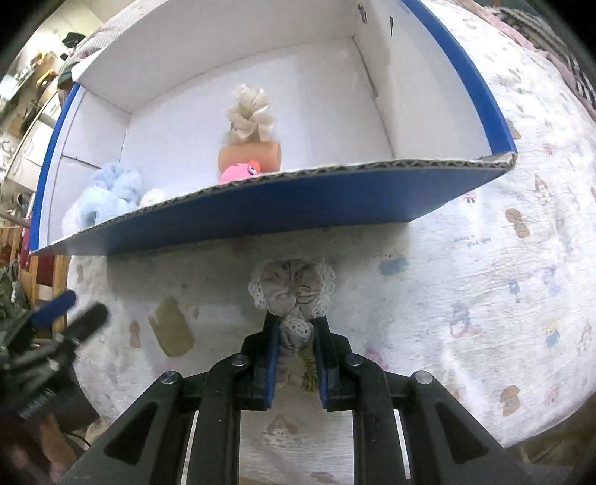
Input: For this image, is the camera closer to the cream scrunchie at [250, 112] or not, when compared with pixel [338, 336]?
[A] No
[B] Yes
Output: A
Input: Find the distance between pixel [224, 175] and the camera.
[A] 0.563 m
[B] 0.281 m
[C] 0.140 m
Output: C
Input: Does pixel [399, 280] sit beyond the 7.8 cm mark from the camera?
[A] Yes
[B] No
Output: A
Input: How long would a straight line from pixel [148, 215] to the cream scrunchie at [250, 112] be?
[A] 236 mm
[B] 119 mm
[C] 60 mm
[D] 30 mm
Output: B
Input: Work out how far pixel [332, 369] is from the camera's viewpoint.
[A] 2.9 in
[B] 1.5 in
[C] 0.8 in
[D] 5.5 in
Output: A
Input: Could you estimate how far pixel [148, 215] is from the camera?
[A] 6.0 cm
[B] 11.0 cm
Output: A
